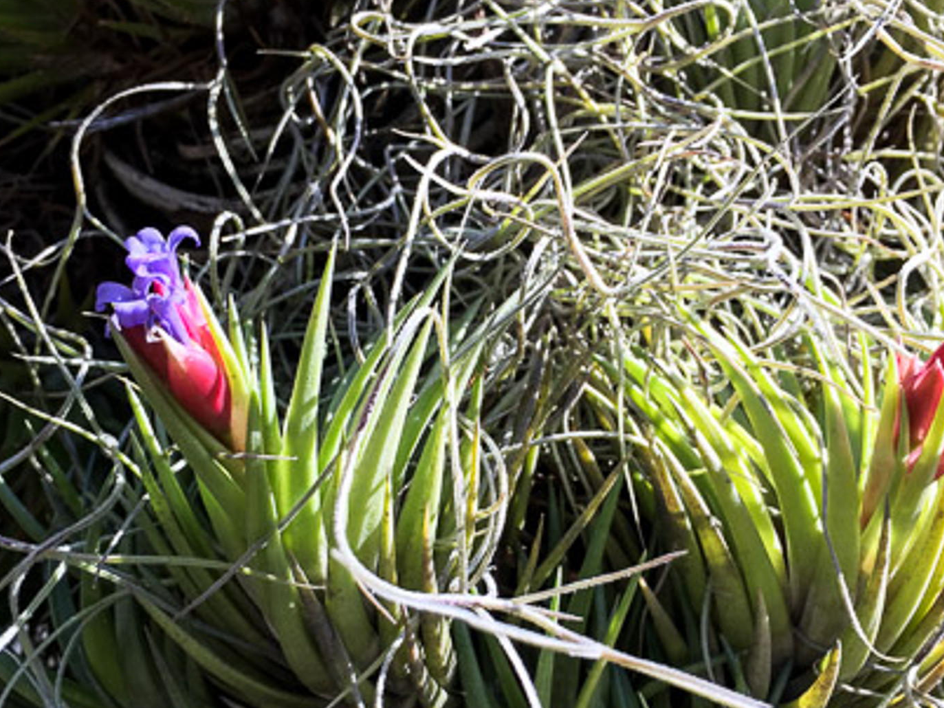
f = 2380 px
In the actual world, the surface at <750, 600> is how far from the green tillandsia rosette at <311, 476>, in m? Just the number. 0.101
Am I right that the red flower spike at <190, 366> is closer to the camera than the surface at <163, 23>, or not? yes
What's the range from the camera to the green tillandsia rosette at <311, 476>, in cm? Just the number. 50.9
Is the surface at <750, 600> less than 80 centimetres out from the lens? yes
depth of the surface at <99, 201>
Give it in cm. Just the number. 65.1
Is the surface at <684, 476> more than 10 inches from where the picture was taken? yes
